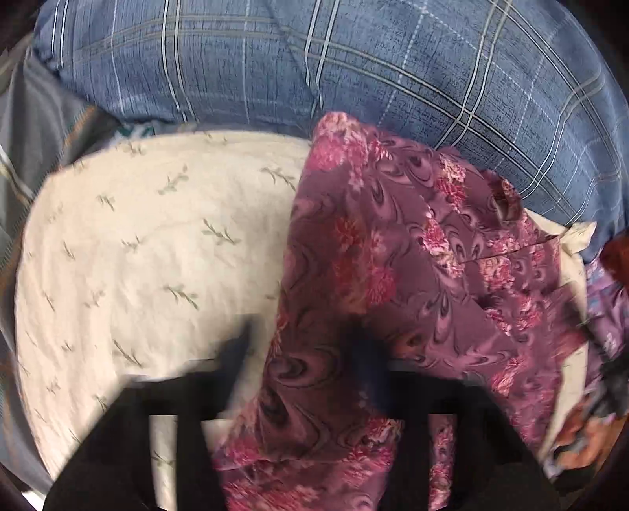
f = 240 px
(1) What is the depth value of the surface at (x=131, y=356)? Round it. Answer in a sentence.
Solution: The surface at (x=131, y=356) is at a depth of 12 cm.
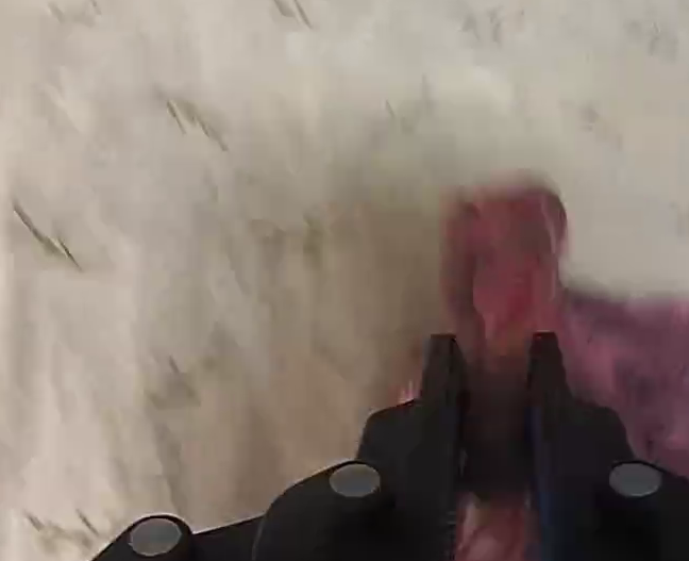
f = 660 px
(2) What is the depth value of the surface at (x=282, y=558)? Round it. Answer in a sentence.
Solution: The surface at (x=282, y=558) is at a depth of 7 cm.
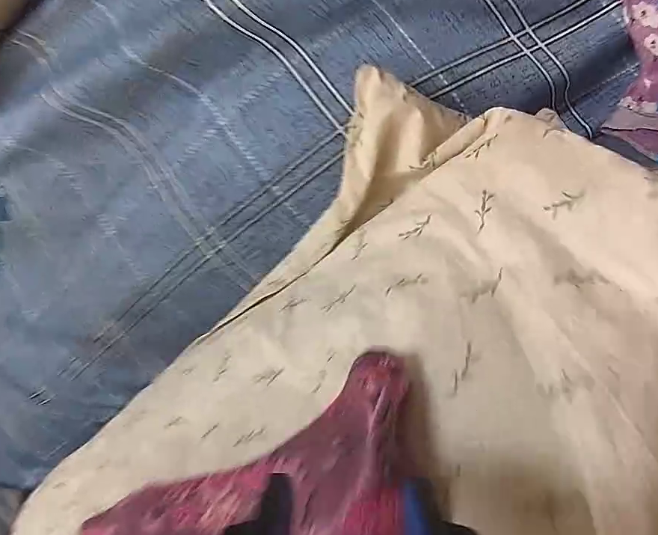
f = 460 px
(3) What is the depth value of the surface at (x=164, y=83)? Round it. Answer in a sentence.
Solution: The surface at (x=164, y=83) is at a depth of 34 cm.
